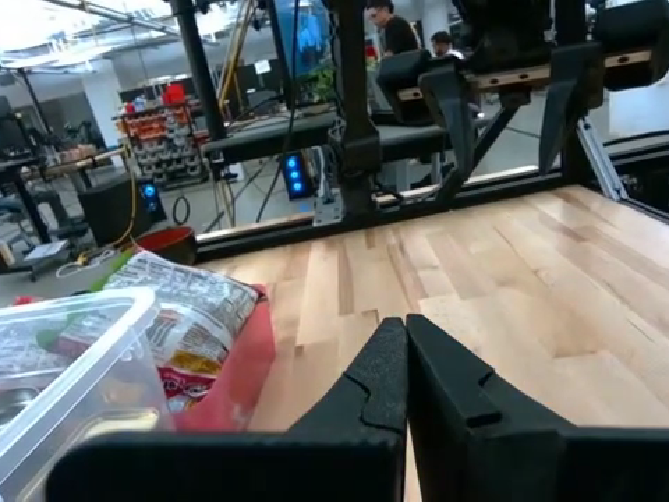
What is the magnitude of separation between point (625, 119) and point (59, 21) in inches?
205.02

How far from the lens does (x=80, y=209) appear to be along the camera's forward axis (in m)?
5.109

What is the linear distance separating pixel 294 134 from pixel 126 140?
4.402 metres

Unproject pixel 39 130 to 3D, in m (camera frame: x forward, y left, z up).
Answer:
(4.794, 3.030, 1.242)

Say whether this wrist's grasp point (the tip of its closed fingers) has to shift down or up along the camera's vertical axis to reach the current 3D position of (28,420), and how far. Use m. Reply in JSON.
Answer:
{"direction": "down", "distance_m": 0.041}

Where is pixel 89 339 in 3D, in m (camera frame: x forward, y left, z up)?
(0.269, 0.142, -0.052)

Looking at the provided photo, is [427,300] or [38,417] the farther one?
[427,300]

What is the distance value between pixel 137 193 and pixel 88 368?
510.6cm

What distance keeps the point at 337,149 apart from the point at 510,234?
28.7cm

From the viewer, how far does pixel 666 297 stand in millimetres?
386

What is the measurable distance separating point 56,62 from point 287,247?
5.050 m

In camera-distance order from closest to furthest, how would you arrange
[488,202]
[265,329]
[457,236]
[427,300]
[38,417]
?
1. [38,417]
2. [265,329]
3. [427,300]
4. [457,236]
5. [488,202]

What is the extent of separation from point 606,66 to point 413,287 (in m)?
0.302

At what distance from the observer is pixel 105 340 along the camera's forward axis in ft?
0.700

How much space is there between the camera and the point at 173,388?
338 mm

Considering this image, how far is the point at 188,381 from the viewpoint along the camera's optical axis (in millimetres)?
336

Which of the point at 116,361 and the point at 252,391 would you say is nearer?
the point at 116,361

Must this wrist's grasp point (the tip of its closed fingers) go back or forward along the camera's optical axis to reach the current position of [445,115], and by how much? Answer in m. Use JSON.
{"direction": "forward", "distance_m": 0.204}

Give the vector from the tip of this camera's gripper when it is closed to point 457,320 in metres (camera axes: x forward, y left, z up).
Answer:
(0.326, -0.105, -0.047)

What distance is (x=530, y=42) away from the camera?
0.291 metres

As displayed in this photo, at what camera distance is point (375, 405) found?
6.4 centimetres

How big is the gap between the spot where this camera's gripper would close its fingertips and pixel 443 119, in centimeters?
24.8

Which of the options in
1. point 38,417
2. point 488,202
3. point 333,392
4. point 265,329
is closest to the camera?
point 333,392

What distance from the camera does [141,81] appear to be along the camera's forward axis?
480.9cm

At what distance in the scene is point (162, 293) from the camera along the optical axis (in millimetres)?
358

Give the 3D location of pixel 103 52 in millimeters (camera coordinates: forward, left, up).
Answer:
(4655, 2314, 1998)
